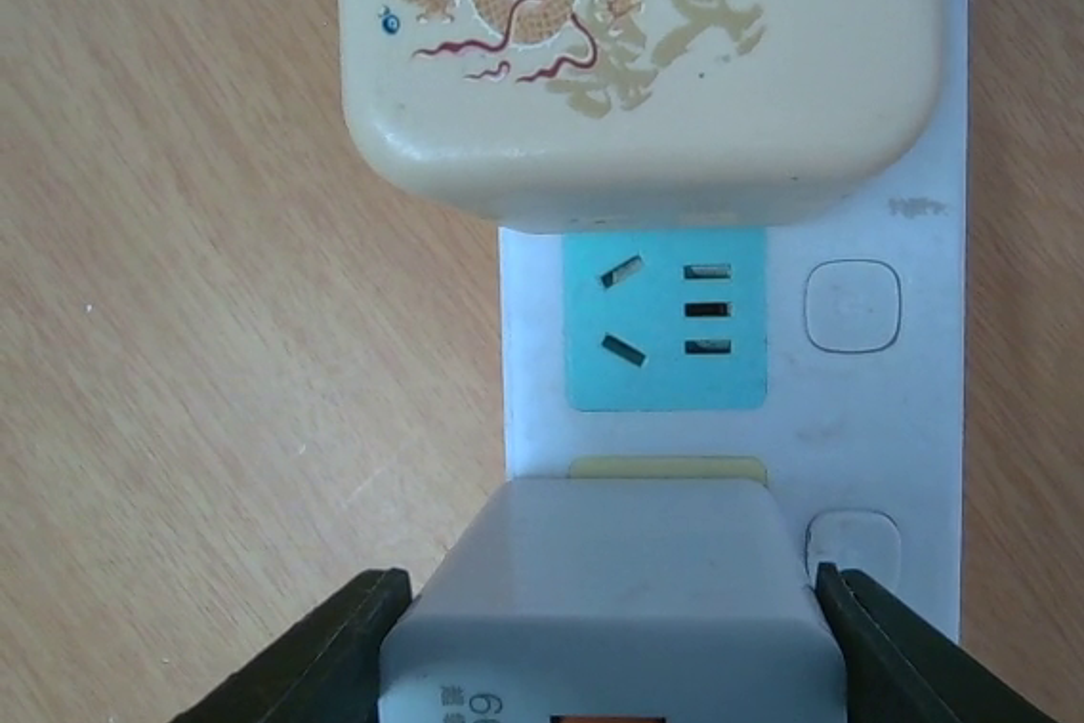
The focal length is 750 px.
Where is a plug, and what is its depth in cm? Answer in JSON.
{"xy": [617, 641], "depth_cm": 7.7}
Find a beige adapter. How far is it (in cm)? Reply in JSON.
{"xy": [579, 60], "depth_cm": 6.6}
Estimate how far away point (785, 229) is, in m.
0.122
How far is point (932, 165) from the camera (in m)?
0.120
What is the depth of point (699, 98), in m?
0.065
